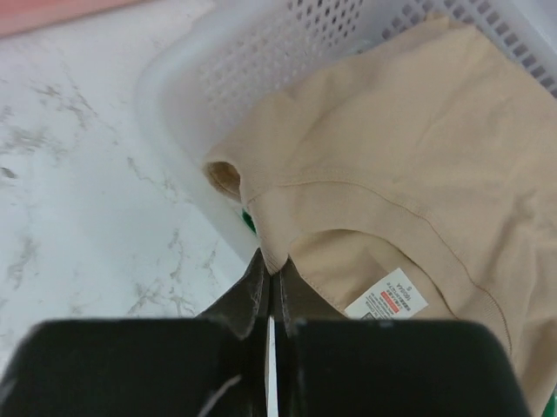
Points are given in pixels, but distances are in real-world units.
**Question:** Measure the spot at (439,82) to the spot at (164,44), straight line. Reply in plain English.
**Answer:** About 22.5 cm.

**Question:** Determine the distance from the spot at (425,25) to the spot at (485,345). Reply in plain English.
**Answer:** 28.1 cm or so.

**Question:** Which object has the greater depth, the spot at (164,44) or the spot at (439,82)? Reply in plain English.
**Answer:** The spot at (164,44) is more distant.

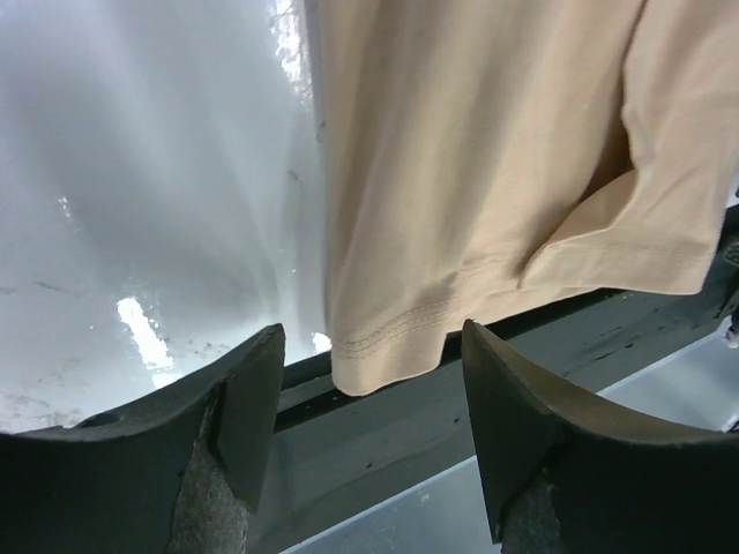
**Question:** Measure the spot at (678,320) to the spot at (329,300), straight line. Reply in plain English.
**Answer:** About 30.6 cm.

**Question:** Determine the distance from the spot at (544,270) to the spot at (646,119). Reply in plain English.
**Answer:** 7.3 cm or so.

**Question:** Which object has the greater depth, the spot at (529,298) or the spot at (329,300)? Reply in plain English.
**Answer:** The spot at (529,298) is more distant.

